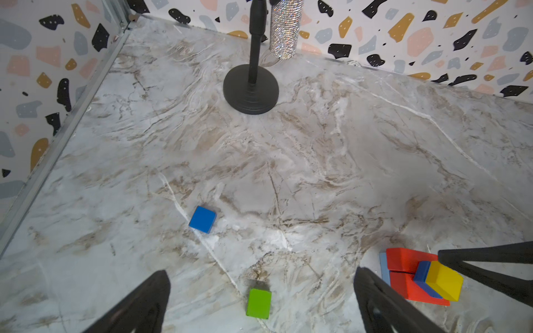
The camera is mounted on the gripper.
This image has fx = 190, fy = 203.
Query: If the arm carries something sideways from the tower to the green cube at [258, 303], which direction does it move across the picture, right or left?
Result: left
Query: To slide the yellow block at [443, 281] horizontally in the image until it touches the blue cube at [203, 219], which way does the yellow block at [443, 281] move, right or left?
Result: left
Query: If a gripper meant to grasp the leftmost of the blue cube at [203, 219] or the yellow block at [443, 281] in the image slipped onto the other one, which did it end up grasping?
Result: the yellow block
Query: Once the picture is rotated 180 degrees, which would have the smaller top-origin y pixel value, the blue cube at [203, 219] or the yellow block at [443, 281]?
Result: the yellow block
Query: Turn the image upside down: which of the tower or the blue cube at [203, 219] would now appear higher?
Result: the tower
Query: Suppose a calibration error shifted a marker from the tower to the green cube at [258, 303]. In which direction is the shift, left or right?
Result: left
